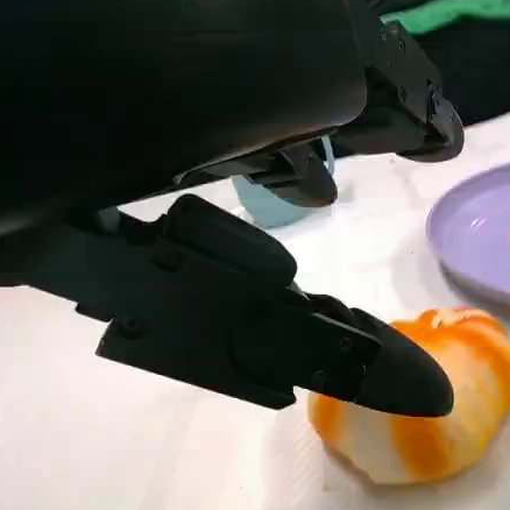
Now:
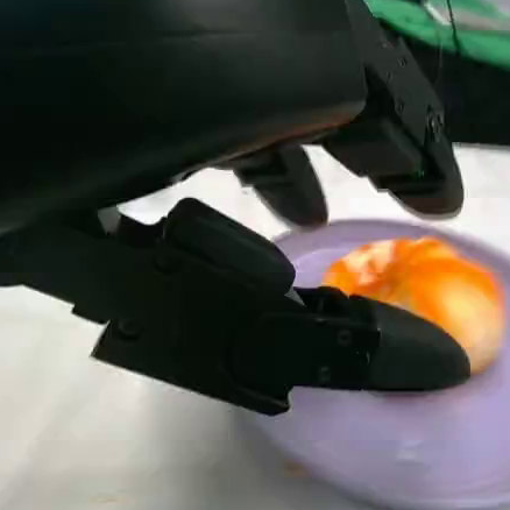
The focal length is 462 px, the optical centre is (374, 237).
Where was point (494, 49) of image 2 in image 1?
out of view
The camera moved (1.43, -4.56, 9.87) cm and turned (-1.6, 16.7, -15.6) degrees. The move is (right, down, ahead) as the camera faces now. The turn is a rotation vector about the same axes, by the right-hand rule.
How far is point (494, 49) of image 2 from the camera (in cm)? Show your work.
Same point in image 1: out of view, so can't triangulate
Depth by eye ≈ 74.5 cm
